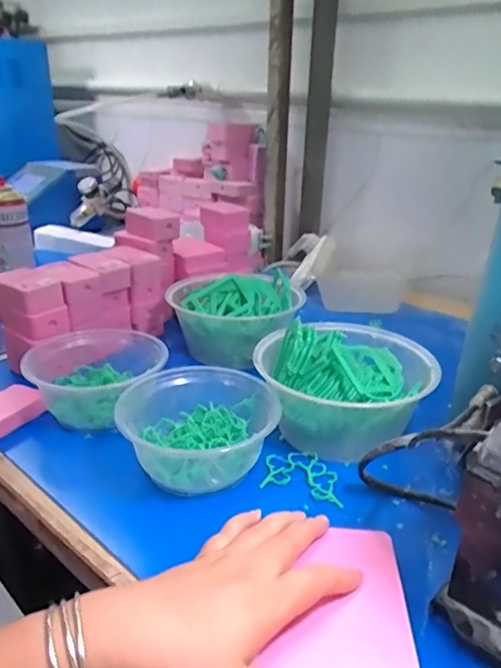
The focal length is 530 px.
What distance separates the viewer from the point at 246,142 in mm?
1019

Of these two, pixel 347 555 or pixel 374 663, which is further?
pixel 347 555

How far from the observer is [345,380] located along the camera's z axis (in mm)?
463

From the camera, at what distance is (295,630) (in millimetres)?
298

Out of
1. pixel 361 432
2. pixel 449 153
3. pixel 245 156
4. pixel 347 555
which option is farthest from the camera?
pixel 245 156

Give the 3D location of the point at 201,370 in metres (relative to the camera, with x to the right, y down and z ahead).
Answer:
(-0.047, 0.035, 0.502)

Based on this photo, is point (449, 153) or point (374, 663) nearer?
point (374, 663)

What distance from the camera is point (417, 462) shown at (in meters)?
0.466

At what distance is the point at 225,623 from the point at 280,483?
18.3 cm

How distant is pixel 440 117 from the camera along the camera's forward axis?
0.788 metres

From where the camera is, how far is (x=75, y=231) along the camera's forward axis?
1.143 metres

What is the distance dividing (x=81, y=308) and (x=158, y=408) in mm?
192

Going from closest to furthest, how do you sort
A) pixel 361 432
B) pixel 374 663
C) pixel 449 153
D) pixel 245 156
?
pixel 374 663 < pixel 361 432 < pixel 449 153 < pixel 245 156

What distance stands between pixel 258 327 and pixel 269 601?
352 mm

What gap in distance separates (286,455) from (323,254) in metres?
0.477

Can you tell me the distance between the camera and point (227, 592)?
28.4 cm

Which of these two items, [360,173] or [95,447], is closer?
[95,447]

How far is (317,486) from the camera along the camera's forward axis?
0.438 metres

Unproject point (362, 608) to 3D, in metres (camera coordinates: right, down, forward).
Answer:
(0.066, 0.161, 0.309)

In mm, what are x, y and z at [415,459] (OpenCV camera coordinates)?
(147, 111, 469)

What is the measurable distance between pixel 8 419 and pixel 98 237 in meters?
0.744

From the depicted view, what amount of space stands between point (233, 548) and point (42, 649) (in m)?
0.116

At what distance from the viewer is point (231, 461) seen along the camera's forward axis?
431 mm
